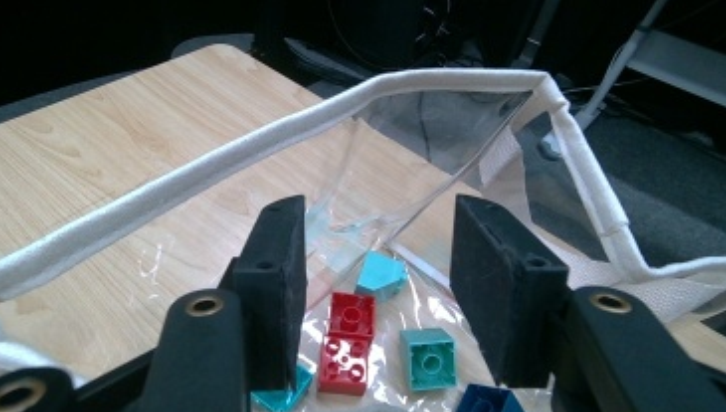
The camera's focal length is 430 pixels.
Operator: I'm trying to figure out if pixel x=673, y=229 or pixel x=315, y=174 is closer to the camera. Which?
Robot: pixel x=315, y=174
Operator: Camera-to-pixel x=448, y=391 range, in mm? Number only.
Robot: 298
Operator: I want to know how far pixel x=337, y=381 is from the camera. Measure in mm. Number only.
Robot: 272
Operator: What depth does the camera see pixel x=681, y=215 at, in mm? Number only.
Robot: 1485
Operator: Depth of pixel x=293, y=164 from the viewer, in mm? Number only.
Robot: 427
